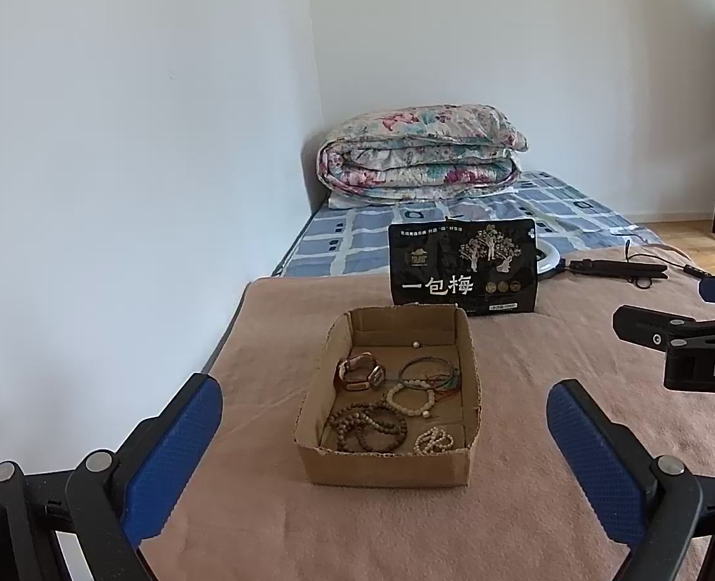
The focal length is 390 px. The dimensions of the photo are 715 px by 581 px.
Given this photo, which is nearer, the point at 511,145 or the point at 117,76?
the point at 117,76

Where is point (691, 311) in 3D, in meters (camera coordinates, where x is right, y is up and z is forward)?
(0.571, -0.046, 0.493)

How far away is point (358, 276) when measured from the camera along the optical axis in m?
0.793

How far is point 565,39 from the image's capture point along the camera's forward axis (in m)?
1.400

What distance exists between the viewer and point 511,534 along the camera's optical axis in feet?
0.908

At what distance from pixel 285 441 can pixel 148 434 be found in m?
0.366

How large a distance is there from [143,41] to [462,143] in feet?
3.524

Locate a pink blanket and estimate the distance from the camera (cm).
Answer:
[379, 552], 28.7 cm

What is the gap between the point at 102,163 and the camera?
1.179 feet

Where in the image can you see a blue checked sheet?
(353, 235)

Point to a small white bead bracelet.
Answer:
(434,440)

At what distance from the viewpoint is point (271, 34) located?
0.932 meters

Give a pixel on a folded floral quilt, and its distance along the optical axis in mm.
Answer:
(420, 152), 1279 mm

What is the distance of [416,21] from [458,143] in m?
0.747

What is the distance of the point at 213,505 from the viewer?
0.343 m

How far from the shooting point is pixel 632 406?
367mm

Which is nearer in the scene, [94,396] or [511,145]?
[94,396]

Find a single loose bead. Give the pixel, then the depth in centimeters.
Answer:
(415,344), 55.2 centimeters

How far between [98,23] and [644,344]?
1.899ft

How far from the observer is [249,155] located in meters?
0.809

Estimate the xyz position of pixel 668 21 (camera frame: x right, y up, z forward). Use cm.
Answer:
(166.4, 143.1, 121.4)

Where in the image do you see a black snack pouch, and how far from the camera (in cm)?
(461,270), 60.1 cm

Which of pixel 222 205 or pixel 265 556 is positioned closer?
pixel 265 556
